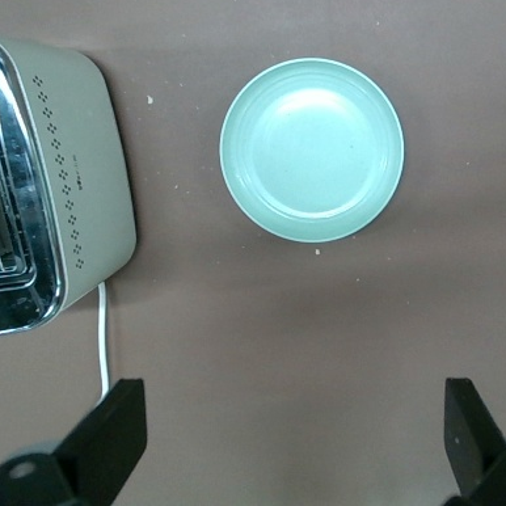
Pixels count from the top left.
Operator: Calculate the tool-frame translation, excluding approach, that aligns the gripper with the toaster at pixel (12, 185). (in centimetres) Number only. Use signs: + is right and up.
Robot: -23.8, 5.1
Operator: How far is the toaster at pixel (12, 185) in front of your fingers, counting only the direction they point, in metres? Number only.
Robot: 0.235
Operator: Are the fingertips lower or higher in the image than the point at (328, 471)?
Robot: higher
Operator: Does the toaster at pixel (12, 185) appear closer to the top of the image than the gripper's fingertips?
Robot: yes
